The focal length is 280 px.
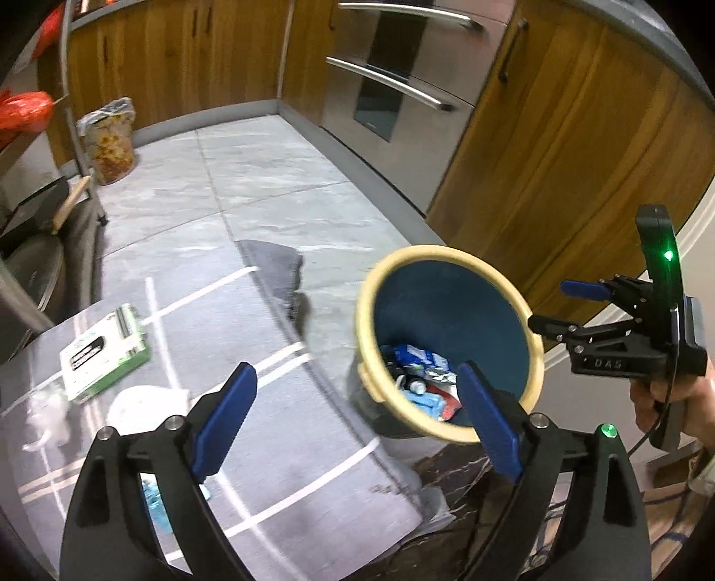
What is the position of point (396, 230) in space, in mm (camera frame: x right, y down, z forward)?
(123, -187, 792)

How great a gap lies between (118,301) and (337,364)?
0.40 meters

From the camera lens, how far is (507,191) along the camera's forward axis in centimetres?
44.7

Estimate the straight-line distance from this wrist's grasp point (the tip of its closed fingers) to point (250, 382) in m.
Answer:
0.05

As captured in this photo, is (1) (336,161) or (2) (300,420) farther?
(1) (336,161)

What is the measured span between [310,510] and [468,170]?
0.62 m

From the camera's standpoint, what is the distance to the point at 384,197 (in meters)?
0.79

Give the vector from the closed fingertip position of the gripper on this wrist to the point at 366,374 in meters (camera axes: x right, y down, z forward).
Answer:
(0.012, 0.042, 0.124)

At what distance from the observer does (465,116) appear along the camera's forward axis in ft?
1.47

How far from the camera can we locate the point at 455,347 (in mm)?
473

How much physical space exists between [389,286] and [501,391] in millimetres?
273

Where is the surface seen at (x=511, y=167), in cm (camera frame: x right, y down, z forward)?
(29.7, -23.8, 41.7)

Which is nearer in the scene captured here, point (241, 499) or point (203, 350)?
point (241, 499)

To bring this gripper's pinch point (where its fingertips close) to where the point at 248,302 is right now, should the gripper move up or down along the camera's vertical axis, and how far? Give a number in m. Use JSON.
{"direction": "up", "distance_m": 0.025}

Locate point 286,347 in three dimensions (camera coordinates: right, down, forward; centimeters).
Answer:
(-7.1, 5.6, 27.8)

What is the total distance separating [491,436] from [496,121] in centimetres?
54.6

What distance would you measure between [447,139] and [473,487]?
0.74 meters

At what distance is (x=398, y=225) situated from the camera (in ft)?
2.54

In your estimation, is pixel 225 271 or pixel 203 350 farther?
pixel 225 271

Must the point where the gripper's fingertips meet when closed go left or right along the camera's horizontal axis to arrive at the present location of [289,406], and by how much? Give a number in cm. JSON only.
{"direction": "left", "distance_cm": 6.2}

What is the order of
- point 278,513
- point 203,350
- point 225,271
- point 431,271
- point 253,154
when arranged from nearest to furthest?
1. point 278,513
2. point 203,350
3. point 225,271
4. point 431,271
5. point 253,154

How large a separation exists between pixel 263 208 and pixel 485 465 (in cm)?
86.3

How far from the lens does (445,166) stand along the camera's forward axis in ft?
1.81

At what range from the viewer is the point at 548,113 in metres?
0.30

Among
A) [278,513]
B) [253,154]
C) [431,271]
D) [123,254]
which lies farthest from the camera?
[253,154]

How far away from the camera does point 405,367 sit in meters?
0.41

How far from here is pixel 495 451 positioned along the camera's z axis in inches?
2.65
